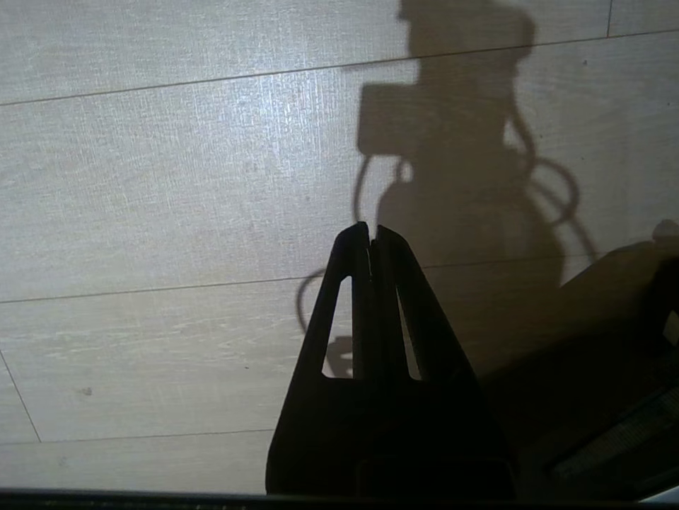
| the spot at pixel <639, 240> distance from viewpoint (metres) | 0.454 |
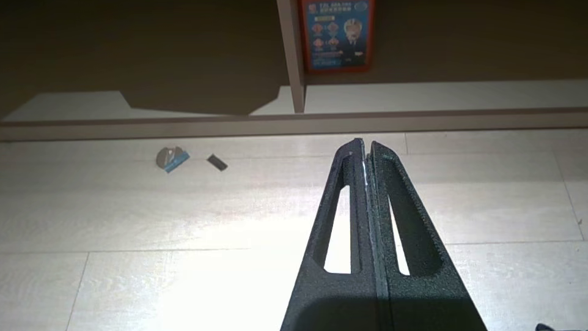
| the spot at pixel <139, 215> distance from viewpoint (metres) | 0.806 |
